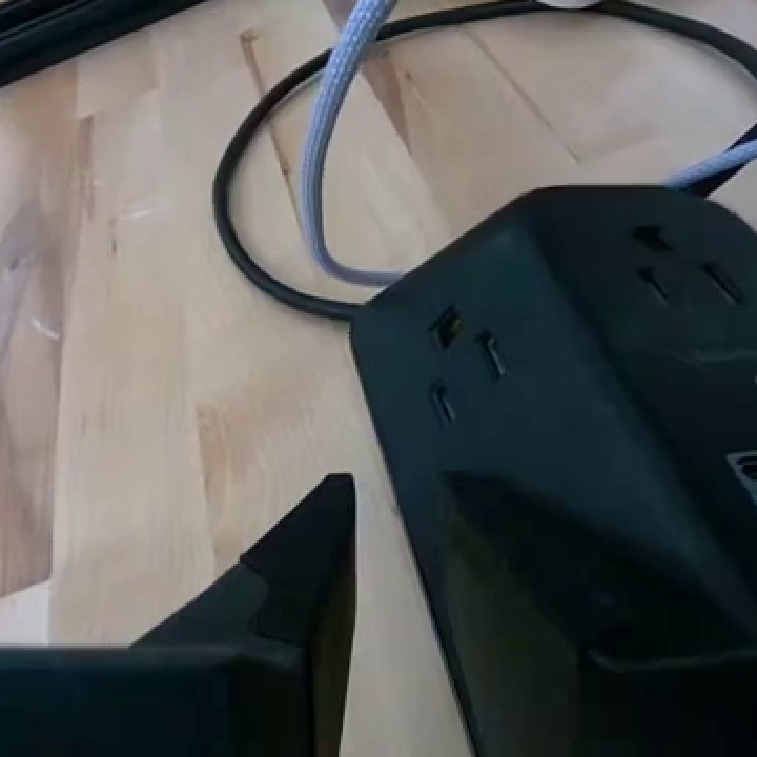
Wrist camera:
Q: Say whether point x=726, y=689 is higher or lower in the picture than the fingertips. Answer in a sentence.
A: In the picture, point x=726, y=689 appears lower than the fingertips.
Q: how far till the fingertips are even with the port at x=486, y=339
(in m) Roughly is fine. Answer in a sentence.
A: The along-axis distance from the fingertips to the port at x=486, y=339 works out to 0.01 meters.
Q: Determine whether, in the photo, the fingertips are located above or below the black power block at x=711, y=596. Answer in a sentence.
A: In the photo, the fingertips are above the black power block at x=711, y=596.
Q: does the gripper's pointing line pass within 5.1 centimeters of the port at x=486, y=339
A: Yes
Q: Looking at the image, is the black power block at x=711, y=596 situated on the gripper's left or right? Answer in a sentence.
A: Measured against the claw, the black power block at x=711, y=596 lies right.
